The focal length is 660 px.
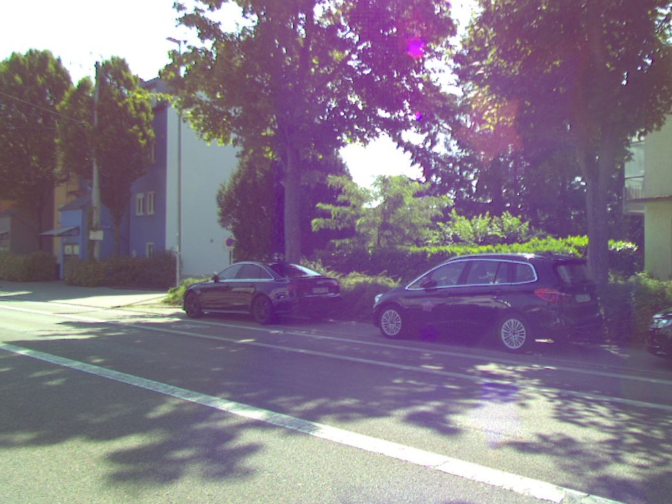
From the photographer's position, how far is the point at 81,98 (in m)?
34.0

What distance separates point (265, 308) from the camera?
15.5 metres

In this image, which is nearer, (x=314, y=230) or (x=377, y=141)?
(x=377, y=141)

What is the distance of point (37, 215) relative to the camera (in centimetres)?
4268

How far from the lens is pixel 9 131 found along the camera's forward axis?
1545 inches

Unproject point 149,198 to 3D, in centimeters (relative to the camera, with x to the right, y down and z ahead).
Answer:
(-1002, -287, 3760)

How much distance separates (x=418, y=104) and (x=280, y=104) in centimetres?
401

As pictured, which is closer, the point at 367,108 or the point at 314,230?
the point at 367,108

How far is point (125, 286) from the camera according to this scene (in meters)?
34.4

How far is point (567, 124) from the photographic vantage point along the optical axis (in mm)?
12753

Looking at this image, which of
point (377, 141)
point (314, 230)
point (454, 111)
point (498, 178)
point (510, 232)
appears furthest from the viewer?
point (454, 111)

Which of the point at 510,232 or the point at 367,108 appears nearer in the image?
the point at 367,108

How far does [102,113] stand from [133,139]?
191 cm

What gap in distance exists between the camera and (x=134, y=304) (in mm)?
23479

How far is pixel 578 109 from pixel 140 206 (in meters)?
29.9

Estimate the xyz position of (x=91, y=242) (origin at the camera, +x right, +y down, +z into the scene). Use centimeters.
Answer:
(-1161, -49, 3353)

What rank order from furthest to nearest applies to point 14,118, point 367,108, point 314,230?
1. point 14,118
2. point 314,230
3. point 367,108

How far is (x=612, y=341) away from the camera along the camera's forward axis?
11.3 metres

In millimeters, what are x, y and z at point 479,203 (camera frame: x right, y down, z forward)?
(8204, -2663, 36919)

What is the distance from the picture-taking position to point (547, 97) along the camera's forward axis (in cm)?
1180

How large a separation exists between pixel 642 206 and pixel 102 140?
24.4m

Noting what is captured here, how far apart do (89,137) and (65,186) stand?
47.2ft

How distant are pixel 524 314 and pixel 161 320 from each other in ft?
34.5
